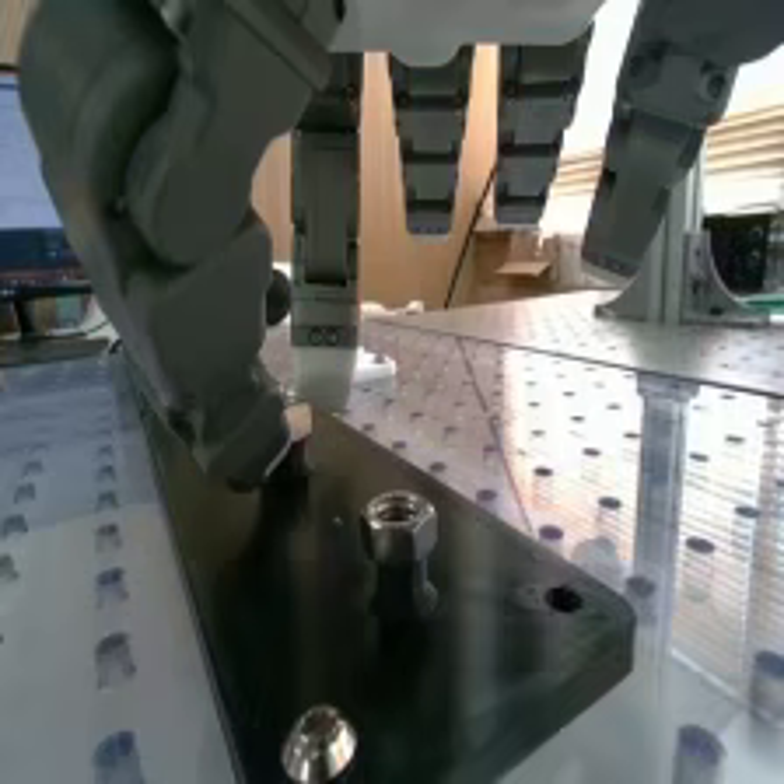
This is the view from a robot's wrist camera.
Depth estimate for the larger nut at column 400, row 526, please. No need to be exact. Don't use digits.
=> eight centimetres
